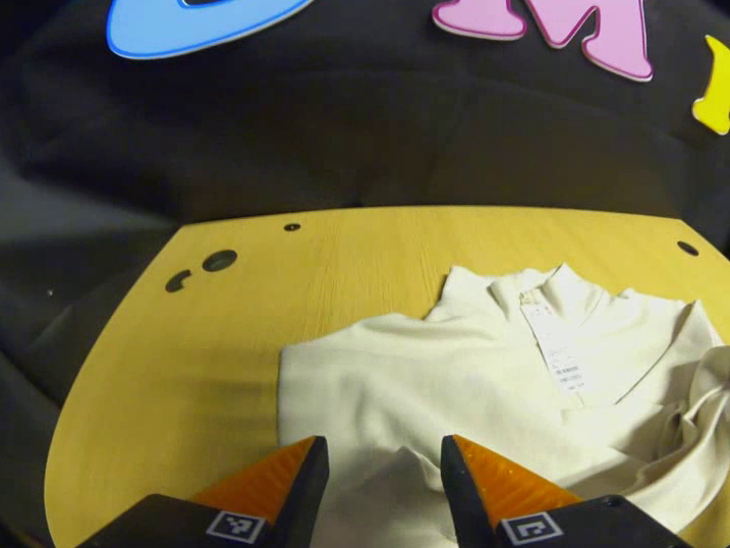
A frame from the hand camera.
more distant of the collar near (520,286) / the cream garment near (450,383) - The collar.
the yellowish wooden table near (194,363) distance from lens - 29.6 centimeters.
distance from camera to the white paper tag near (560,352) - 25.5 centimeters.
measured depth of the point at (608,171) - 42.1 centimeters.
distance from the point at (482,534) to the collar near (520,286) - 33.2 centimeters.
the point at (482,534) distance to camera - 5.9 centimeters.
